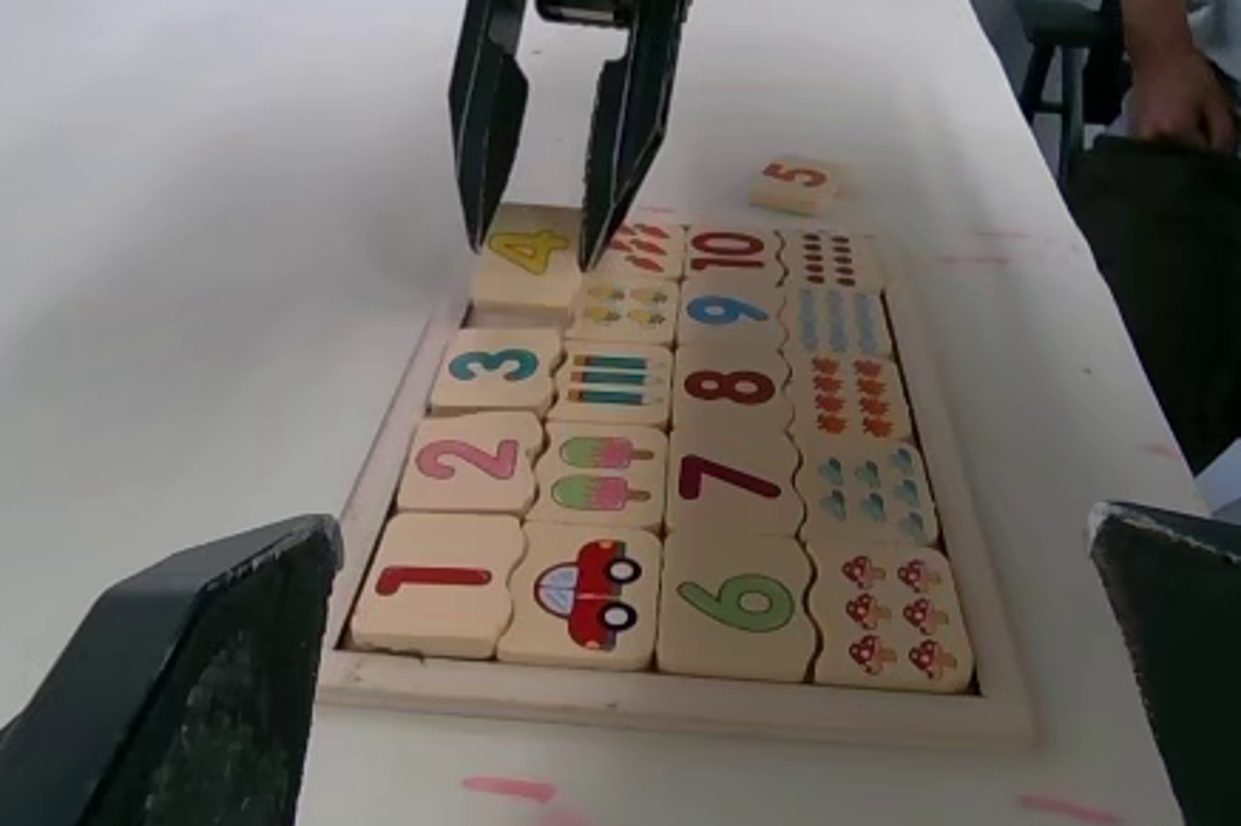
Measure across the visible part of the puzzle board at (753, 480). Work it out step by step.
Actual size: about 13.0 cm
Endpoints: (373, 451), (970, 497)
Apparent size = sqrt((970 - 373)^2 + (497 - 451)^2) = 599 px
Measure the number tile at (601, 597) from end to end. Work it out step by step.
Actual size: about 2.7 cm
Endpoints: (513, 591), (658, 602)
Apparent size = sqrt((658 - 513)^2 + (602 - 591)^2) = 145 px
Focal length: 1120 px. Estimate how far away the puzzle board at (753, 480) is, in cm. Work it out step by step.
Depth = focal length * actual size / apparent size = 1120 * 13.0 / 599 = 24.3 cm
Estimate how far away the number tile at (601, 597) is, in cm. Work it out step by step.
Depth = focal length * actual size / apparent size = 1120 * 2.7 / 145 = 20.9 cm
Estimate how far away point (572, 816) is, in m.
0.173
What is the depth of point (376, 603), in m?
0.205
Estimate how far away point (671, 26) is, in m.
0.301
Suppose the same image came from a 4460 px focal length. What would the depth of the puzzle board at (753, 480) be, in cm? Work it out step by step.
Depth = focal length * actual size / apparent size = 4460 * 13.0 / 599 = 96.8 cm
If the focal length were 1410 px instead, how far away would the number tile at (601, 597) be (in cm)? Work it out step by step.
Depth = focal length * actual size / apparent size = 1410 * 2.7 / 145 = 26.3 cm
